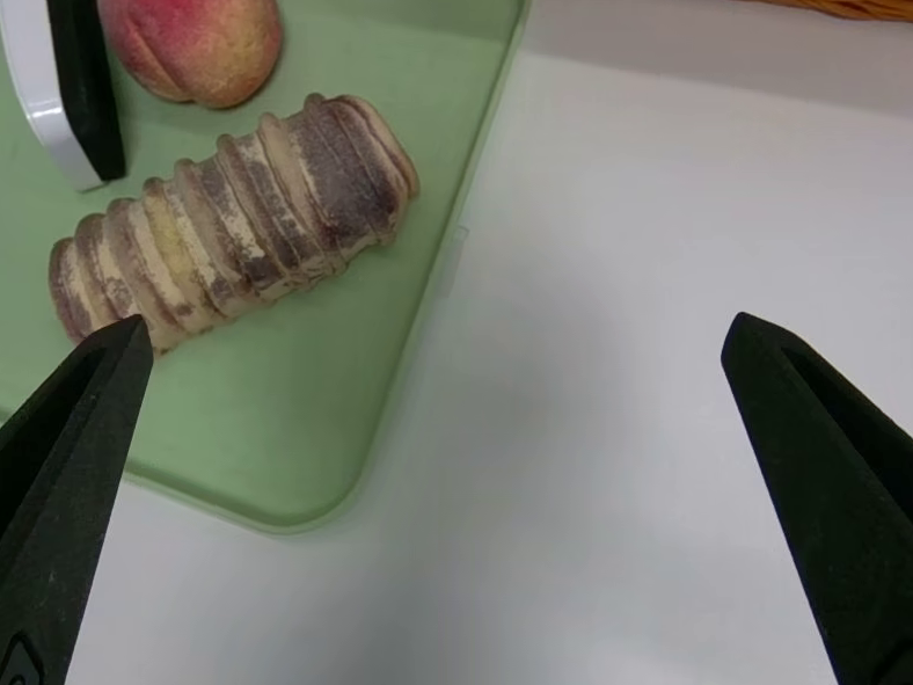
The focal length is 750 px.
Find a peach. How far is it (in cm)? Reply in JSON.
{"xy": [191, 22], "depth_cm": 28.6}
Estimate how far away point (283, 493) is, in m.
0.29
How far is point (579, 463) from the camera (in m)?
0.28
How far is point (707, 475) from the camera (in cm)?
26.7
